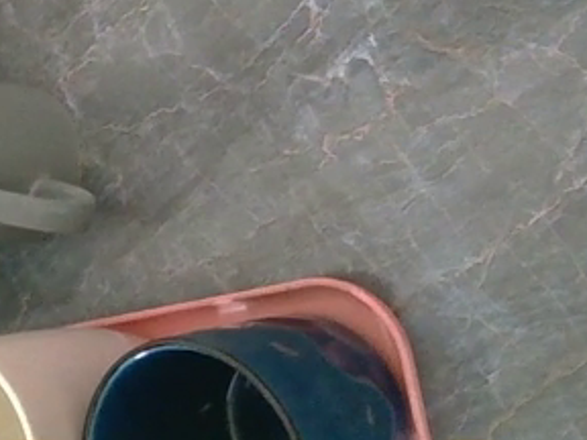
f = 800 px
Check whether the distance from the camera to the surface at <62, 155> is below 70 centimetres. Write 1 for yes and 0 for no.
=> 1
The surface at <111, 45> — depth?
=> 36.9 centimetres.
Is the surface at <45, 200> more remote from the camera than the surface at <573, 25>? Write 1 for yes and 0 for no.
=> 1
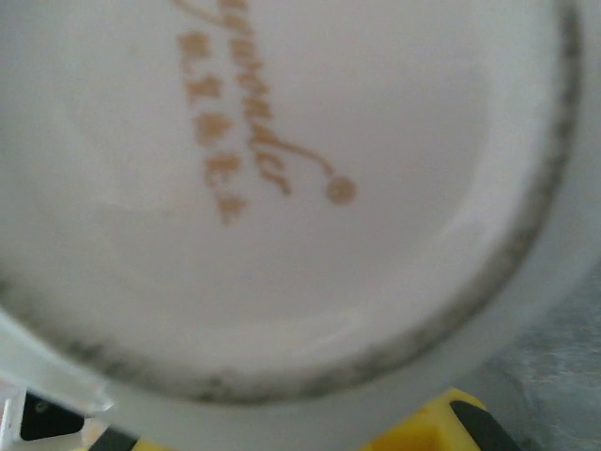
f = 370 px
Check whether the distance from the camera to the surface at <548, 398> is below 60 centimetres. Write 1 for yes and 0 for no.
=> 1
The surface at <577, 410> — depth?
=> 29.5 centimetres.
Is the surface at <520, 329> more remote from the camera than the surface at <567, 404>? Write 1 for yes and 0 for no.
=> 1
